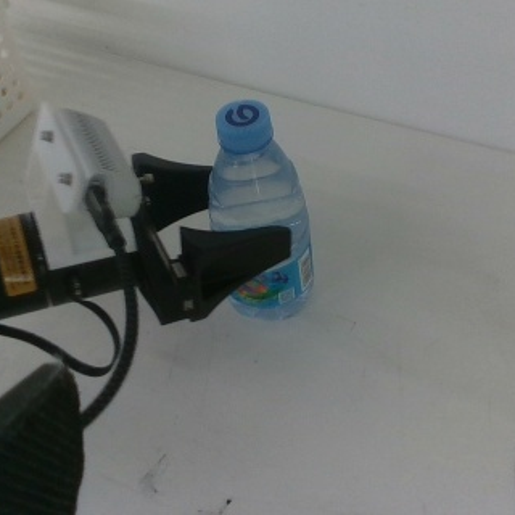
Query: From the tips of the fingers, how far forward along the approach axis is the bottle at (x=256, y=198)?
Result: 29.8 centimeters
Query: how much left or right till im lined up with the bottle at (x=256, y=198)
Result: 1.1 centimeters to the left
